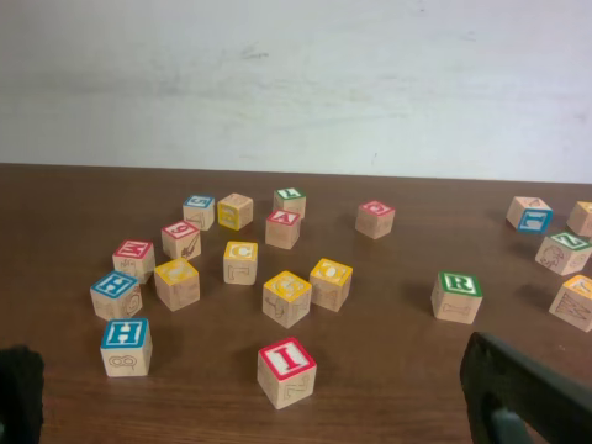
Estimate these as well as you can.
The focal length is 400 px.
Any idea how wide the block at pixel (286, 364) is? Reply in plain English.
The span of the block at pixel (286, 364) from edge to edge is 1.7 inches.
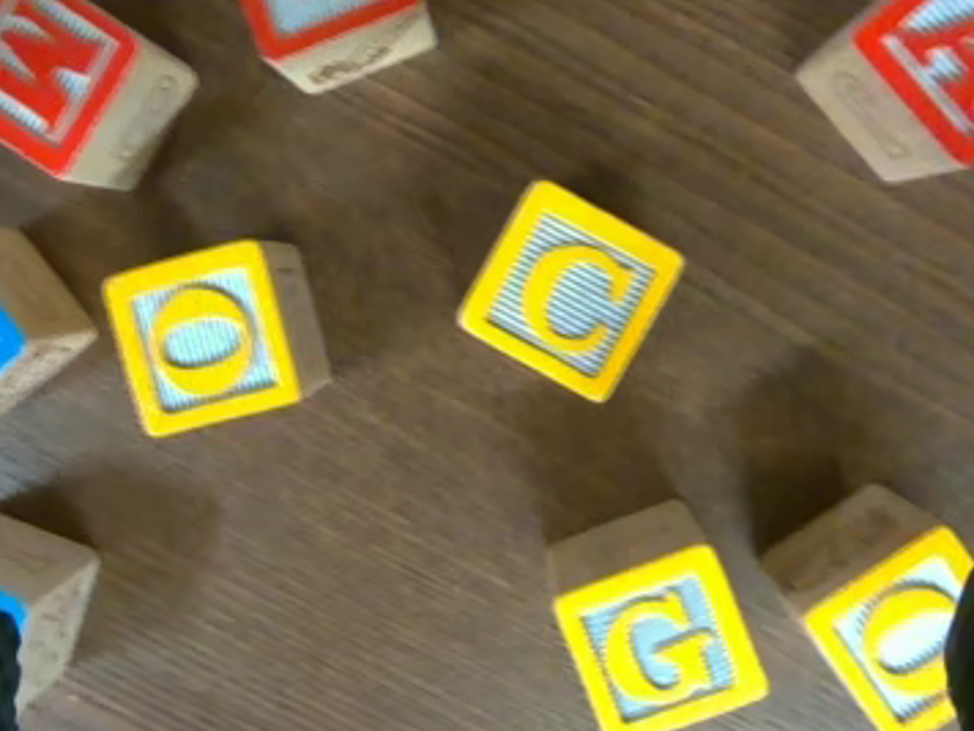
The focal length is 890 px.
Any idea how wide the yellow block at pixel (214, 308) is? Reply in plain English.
The span of the yellow block at pixel (214, 308) from edge to edge is 1.5 inches.
